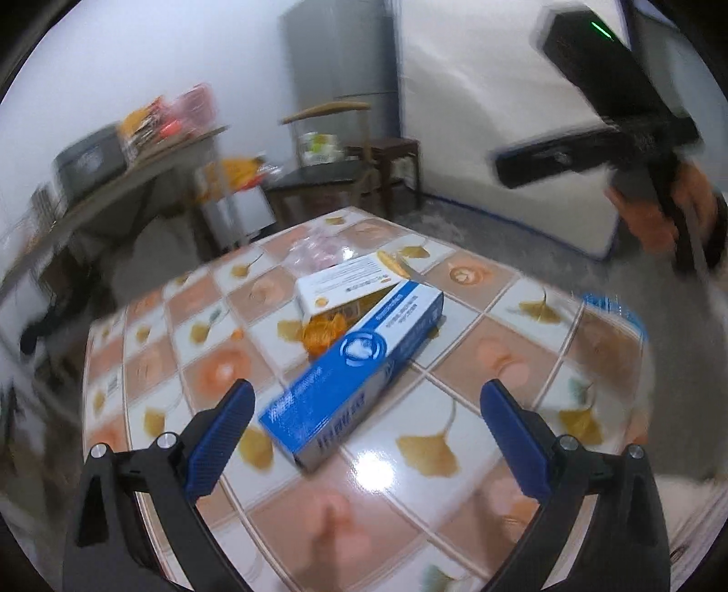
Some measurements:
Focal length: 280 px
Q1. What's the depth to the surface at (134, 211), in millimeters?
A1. 1142 millimeters

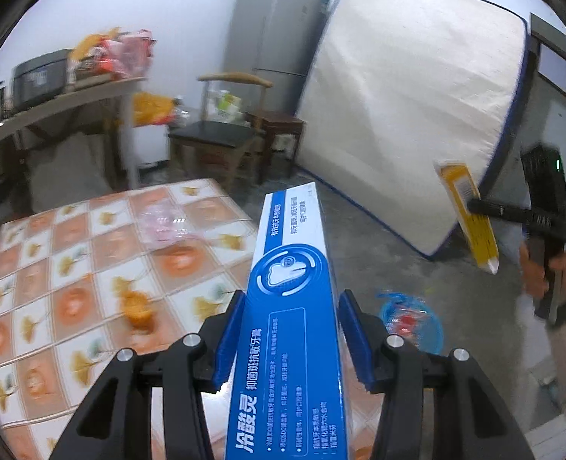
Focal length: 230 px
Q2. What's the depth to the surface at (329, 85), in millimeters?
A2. 1416 millimeters

